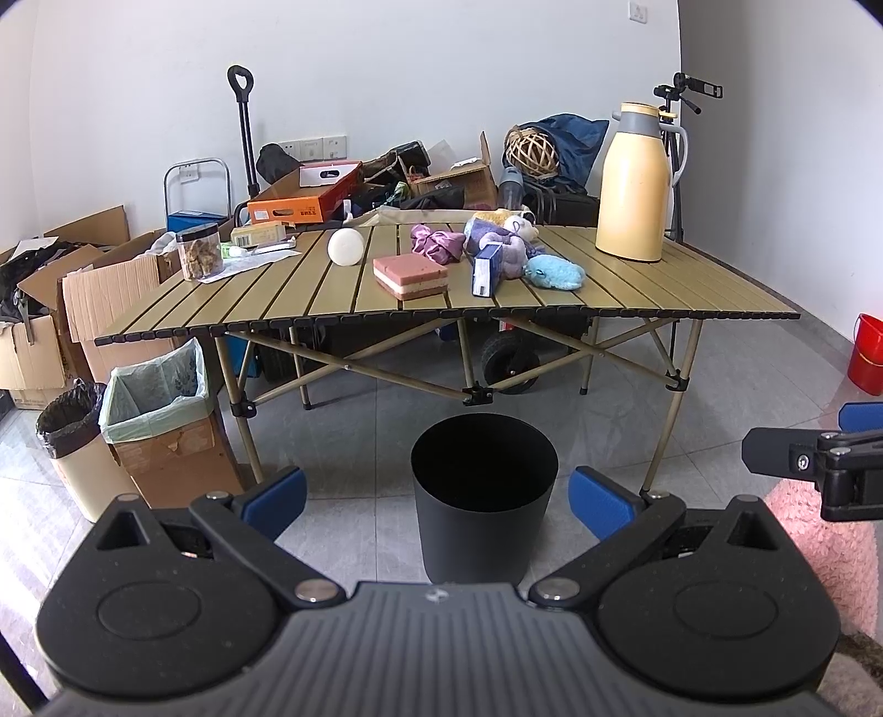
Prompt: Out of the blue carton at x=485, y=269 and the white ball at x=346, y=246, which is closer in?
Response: The blue carton.

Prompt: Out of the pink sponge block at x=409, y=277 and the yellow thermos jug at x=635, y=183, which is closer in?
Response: The pink sponge block.

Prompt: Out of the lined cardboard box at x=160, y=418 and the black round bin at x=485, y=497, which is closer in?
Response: The lined cardboard box.

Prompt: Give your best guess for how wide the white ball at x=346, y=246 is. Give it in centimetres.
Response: 6.4 cm.

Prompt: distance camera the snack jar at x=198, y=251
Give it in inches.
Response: 25.5 in.

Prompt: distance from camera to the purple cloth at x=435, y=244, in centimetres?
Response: 65.5 cm.

